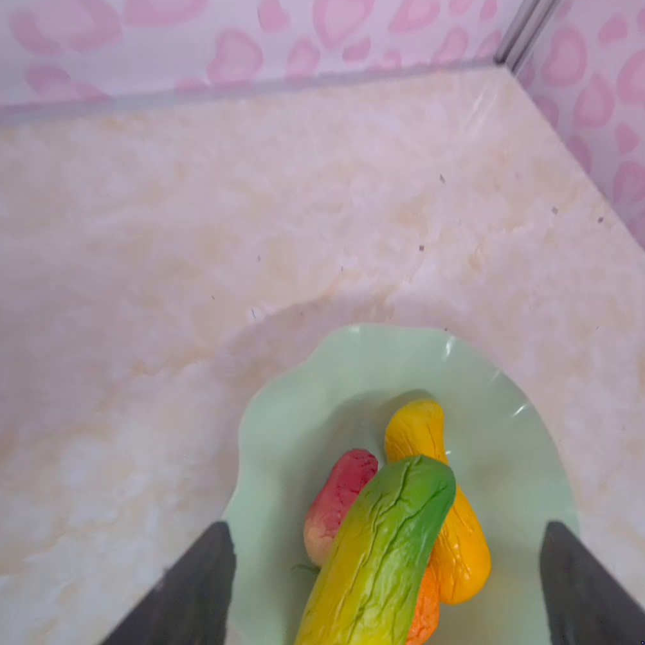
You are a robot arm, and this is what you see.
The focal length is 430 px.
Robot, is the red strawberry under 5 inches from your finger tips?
No.
